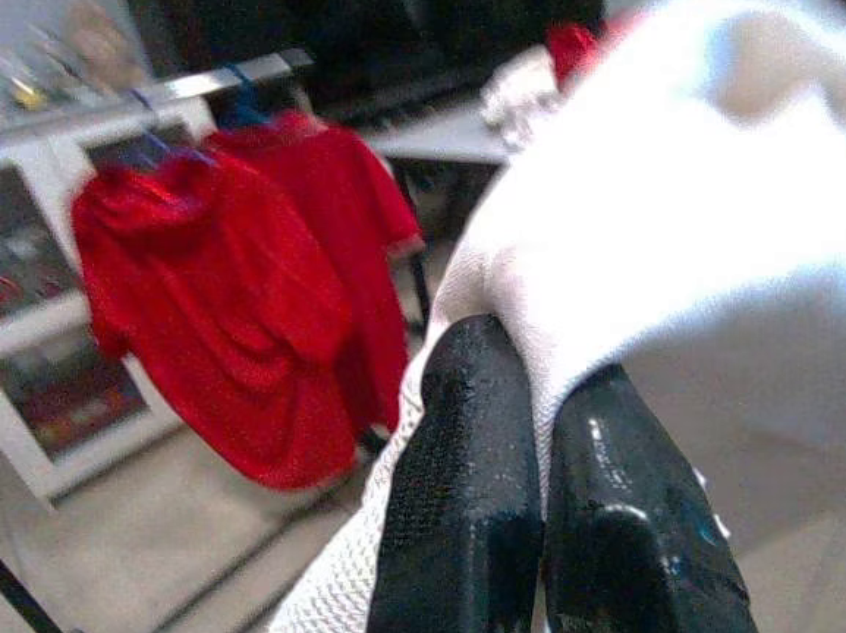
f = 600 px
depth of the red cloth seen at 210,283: 90.7 centimetres
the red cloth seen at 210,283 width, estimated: 39.6 centimetres
